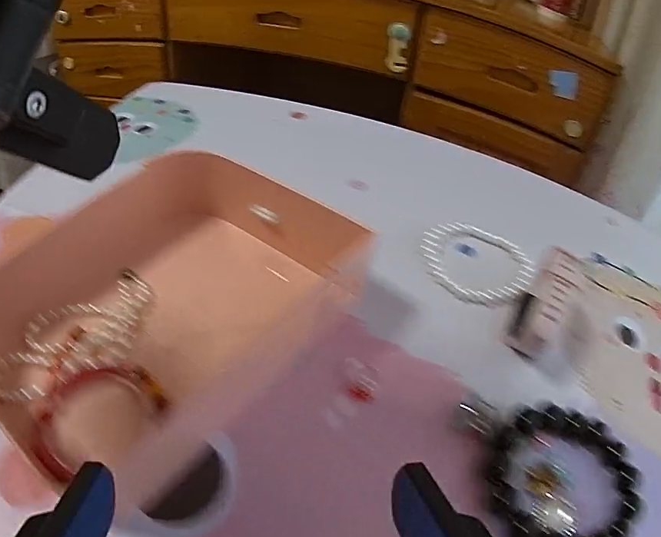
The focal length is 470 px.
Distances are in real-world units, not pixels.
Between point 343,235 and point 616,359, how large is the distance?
0.190m

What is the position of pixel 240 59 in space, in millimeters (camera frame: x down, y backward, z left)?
(-441, -901, 169)

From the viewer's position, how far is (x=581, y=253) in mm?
324

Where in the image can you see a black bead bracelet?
(563,484)

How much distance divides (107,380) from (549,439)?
221 millimetres

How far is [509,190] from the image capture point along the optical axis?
366 millimetres

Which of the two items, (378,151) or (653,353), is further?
(378,151)

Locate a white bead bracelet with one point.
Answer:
(475,265)

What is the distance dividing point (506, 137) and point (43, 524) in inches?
33.79

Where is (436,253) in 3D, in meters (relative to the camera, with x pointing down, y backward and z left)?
(-0.011, -0.292, -0.067)

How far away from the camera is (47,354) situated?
202 millimetres

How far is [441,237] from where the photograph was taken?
0.998 feet

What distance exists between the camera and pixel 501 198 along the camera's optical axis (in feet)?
1.167

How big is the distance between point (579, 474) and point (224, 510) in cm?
17.3

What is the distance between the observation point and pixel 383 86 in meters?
0.818

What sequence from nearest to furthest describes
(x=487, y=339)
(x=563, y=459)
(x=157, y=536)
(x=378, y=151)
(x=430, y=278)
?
1. (x=157, y=536)
2. (x=563, y=459)
3. (x=487, y=339)
4. (x=430, y=278)
5. (x=378, y=151)

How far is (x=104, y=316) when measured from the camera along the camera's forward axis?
22.4 centimetres

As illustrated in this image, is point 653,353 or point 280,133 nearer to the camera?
point 653,353

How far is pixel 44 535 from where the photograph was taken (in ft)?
0.221
